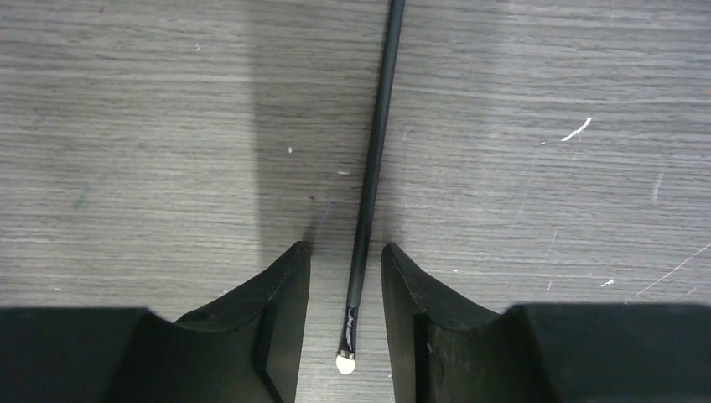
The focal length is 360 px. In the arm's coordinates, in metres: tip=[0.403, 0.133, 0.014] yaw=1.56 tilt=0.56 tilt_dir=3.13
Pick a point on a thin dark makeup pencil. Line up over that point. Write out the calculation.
Thin dark makeup pencil: pixel (346, 348)
Where the gripper would land: (343, 248)
Gap right in the picture ≈ 0.001 m
Gap up in the picture ≈ -0.052 m
Picture right, in the arm's axes = (cos(yaw), sin(yaw)) = (cos(1.56), sin(1.56)) = (0.011, 1.000)
Picture up, in the arm's axes = (-sin(yaw), cos(yaw)) = (-1.000, 0.011)
Move = gap right · picture right + gap up · picture up = 0.001 · (0.011, 1.000) + (-0.052) · (-1.000, 0.011) = (0.052, 0.000) m
Target = tip + move = (0.403, 0.133) + (0.052, 0.000) = (0.455, 0.133) m
Length of the move = √(0.052² + 0.000²) = 0.052 m
Already lined up (within 0.02 m)? 0.052 ≥ 0.02, so no
